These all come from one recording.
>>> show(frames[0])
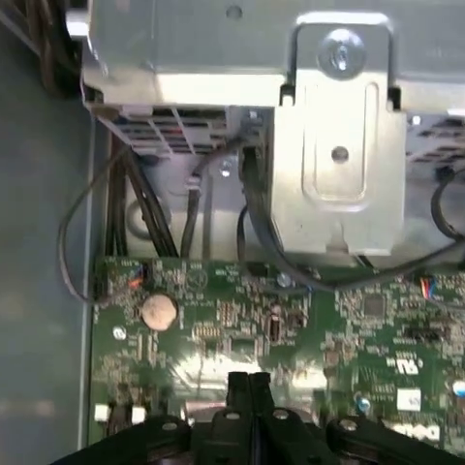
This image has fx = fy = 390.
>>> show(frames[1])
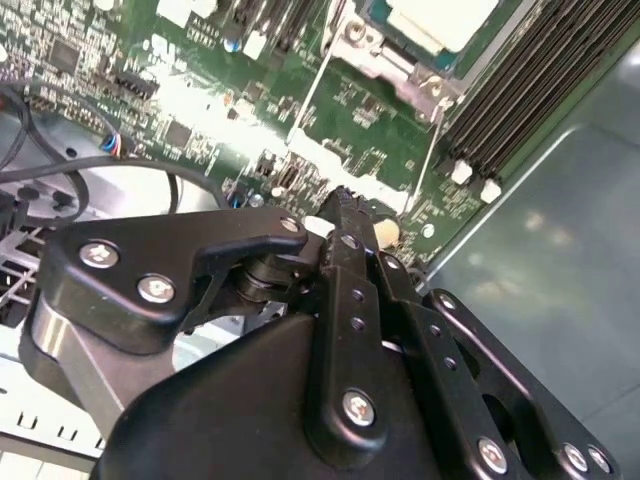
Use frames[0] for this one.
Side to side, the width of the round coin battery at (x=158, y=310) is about 2 centimetres.
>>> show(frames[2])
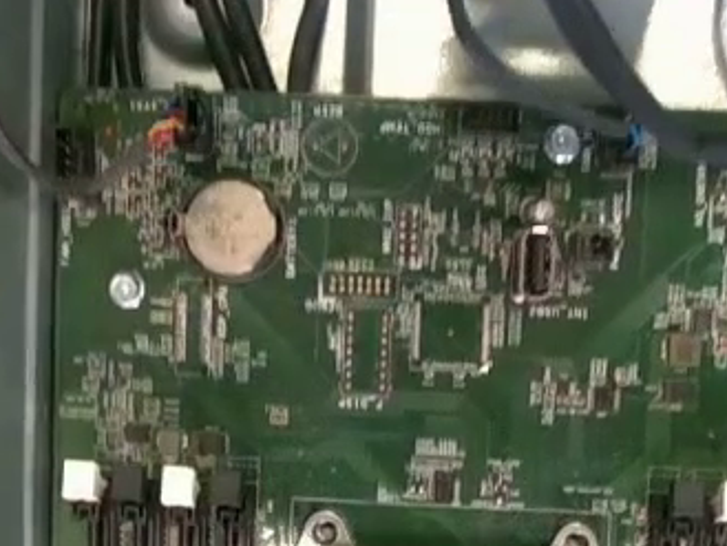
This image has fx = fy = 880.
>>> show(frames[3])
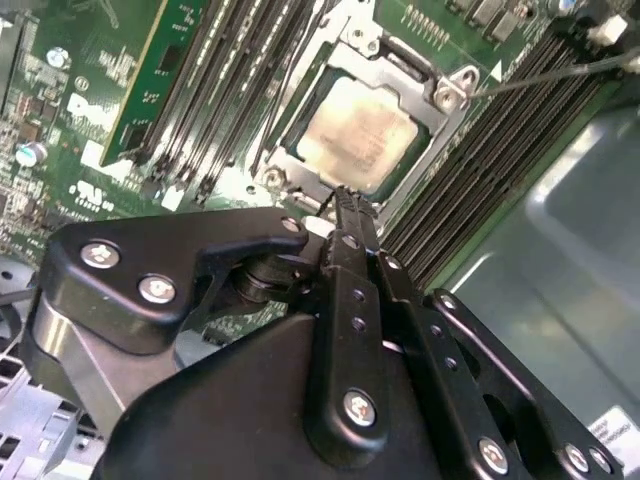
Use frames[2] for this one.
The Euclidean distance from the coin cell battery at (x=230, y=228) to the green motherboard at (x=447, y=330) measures 5 centimetres.
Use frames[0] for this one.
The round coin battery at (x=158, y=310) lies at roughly 22 centimetres from the camera.
